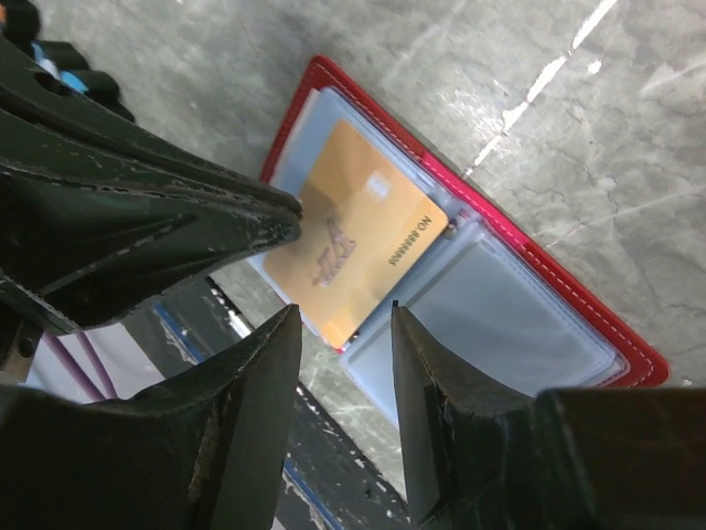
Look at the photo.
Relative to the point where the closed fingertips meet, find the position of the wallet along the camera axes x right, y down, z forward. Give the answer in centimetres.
[5.0, -0.8, 0.4]
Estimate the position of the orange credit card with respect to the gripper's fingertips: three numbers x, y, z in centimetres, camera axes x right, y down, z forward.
[0.9, -3.3, 1.2]
